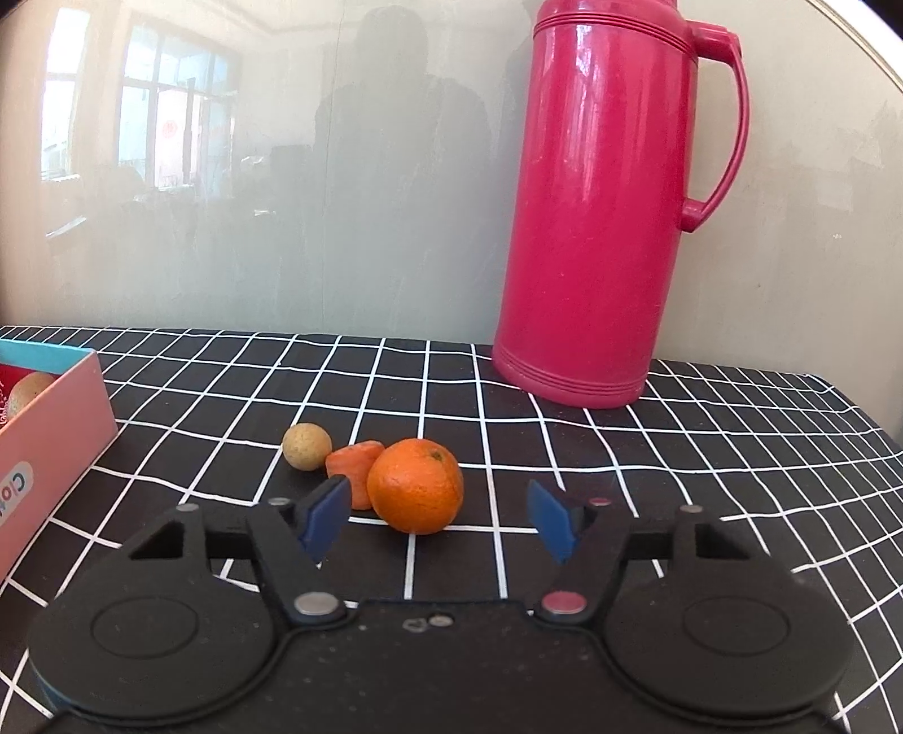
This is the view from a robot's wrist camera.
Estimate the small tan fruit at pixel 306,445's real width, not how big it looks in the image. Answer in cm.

About 2.5 centimetres.

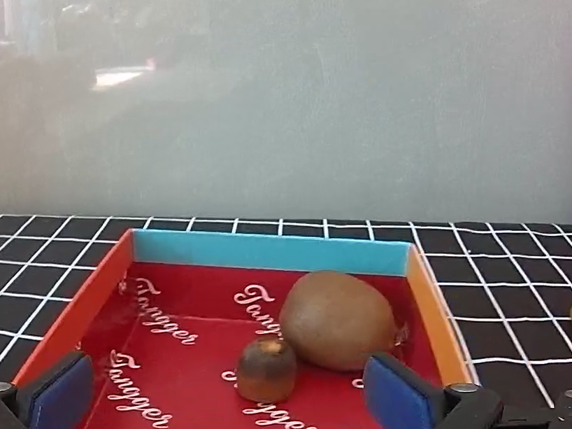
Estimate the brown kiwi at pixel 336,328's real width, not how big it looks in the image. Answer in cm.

About 6.3 centimetres.

